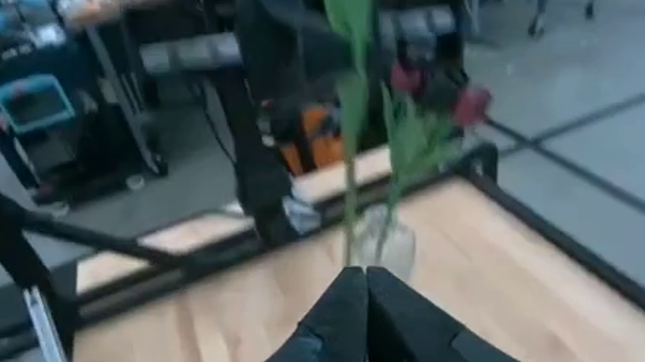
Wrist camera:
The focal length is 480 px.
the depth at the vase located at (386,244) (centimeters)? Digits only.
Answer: 65.1
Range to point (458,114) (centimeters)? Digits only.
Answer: 50.0
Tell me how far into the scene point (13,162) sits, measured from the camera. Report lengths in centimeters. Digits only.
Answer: 257.4
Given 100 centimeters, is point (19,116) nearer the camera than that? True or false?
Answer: False
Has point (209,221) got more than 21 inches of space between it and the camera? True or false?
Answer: True
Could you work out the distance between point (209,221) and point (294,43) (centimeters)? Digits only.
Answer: 73.7
